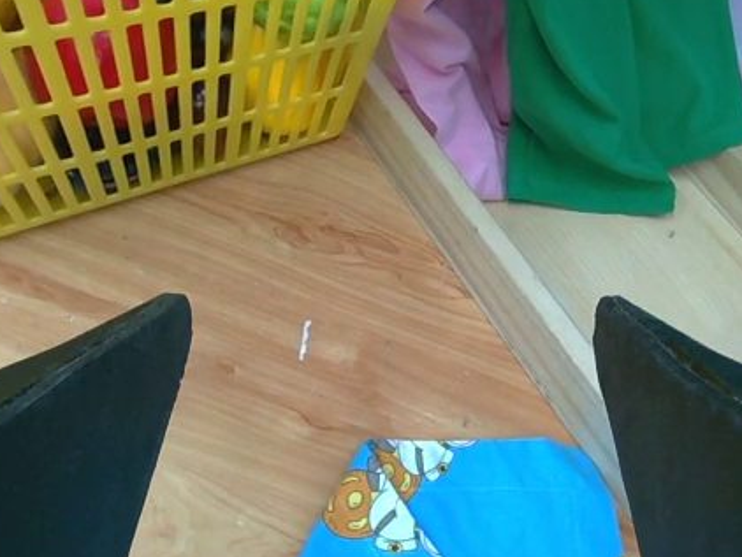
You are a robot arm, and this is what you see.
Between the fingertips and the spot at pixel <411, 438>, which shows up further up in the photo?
the fingertips
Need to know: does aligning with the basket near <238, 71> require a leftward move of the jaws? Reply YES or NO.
YES
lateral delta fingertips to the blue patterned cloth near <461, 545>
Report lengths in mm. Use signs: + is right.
+29
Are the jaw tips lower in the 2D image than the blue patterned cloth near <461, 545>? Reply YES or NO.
NO
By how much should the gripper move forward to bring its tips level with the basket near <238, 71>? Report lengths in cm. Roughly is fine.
22
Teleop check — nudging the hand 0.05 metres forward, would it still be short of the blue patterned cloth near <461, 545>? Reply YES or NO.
NO
